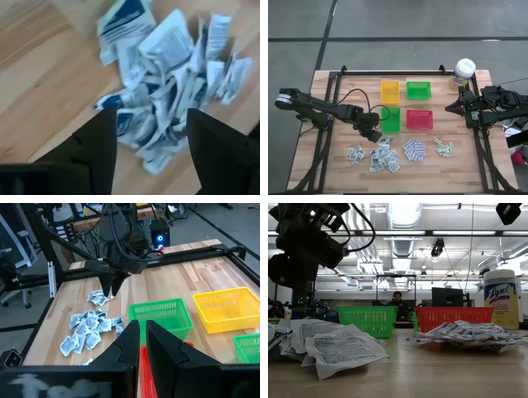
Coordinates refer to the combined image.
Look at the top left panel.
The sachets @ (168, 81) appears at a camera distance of 199 millimetres.
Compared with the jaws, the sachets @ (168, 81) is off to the right.
